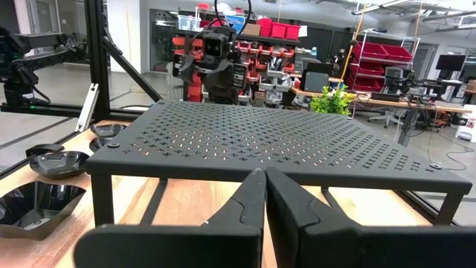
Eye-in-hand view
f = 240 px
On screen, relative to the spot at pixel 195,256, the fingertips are higher.
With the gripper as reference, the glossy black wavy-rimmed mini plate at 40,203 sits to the left.
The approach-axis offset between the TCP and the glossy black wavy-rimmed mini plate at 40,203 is 18.1 cm.
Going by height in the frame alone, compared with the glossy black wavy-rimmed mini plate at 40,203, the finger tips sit higher.
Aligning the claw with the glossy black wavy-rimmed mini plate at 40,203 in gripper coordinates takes 28.8 cm to the left and 15.1 cm down.
